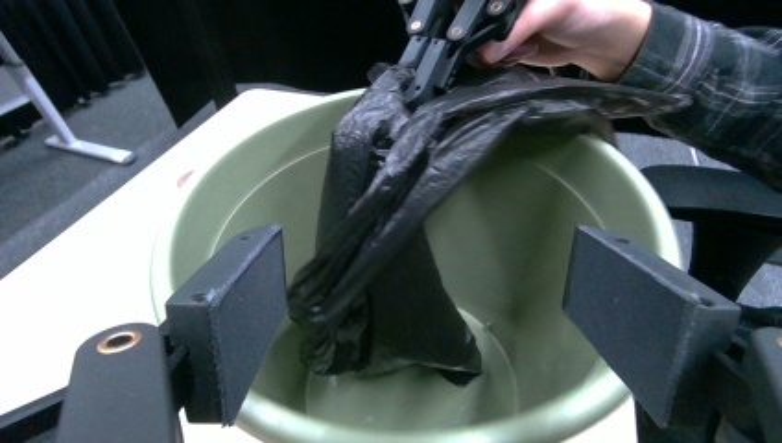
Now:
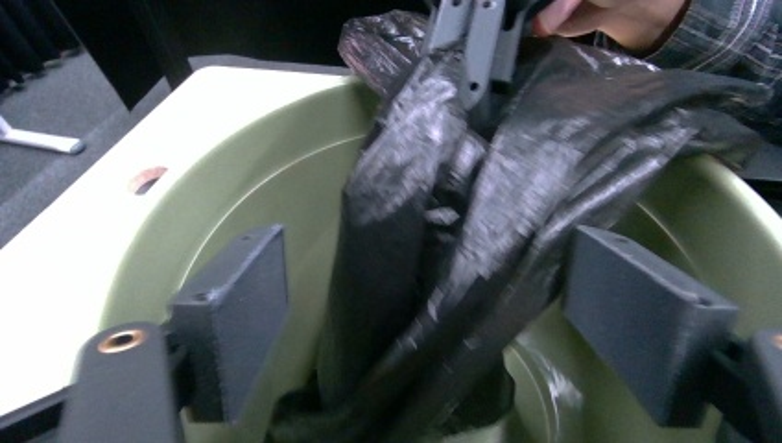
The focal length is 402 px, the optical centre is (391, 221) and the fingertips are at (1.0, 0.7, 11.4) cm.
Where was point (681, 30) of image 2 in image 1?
[634, 67]
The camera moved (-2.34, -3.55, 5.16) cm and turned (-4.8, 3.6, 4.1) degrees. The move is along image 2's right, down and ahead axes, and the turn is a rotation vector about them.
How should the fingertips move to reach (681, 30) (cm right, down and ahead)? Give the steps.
Same point in image 1: (634, 67)
Lens distortion: small
With the camera's turn undone = (634, 67) rotated by (4.8, -3.6, -4.1) degrees = (596, 17)
Parallax in x = 596 - 681 = -85 px
Pixels from centre = 596 - 391 = 205 px
Depth = (focal length * move right - pixels from centre * move ahead) / parallax = (402 * (-2.34) - 205 * 5.16) / (-85) = (-940.68 - 1057.8) / (-85) = -1998.48 / (-85) = 23.5 cm
Right of the camera ≈ 17.2 cm
Down from the camera ≈ -11.3 cm
From the fingertips = (right, down, depth) - fingertips = (17.2, -11.3, 23.5) - (1.0, 0.7, 11.4) = (16.2, -12.0, 12.1) cm
Between the fingers? no
